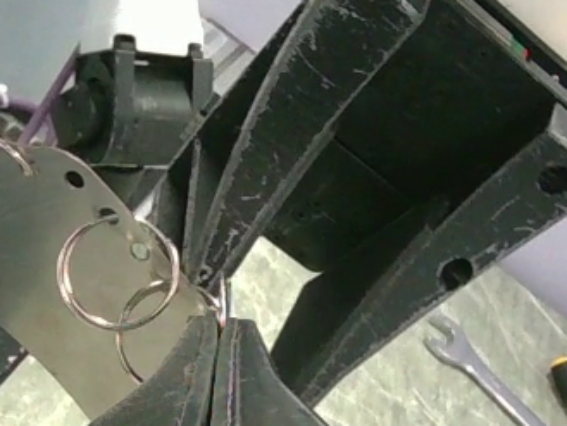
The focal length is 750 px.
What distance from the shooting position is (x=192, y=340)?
127mm

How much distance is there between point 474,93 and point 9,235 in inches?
4.20

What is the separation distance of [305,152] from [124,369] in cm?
6.4

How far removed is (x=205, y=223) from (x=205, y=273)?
1.6 cm

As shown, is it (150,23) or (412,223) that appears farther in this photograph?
(150,23)

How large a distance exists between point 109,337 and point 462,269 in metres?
0.087

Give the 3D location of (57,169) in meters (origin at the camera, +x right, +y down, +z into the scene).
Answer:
(-0.046, -0.009, 0.151)

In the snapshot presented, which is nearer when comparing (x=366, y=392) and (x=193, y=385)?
(x=193, y=385)

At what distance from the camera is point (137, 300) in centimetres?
15.1

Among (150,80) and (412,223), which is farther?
(150,80)

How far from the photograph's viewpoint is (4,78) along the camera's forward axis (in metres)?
0.582

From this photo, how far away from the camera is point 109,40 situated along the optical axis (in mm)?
431

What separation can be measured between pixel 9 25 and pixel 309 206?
1.672 ft

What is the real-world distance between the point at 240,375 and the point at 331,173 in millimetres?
92

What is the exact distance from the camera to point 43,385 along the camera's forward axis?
0.449 m

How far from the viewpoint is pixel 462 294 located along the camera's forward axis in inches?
28.05

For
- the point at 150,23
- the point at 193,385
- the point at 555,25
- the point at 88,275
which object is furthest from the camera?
the point at 150,23

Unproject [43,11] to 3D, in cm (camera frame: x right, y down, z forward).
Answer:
(-21.0, -17.6, 65.4)

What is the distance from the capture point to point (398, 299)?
0.600 ft

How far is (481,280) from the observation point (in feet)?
2.432

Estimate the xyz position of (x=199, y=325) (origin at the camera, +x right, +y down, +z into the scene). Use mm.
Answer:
(-16, 21, 138)

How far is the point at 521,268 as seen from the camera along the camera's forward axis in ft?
2.573

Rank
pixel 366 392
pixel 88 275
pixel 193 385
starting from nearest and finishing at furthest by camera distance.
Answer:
1. pixel 193 385
2. pixel 88 275
3. pixel 366 392
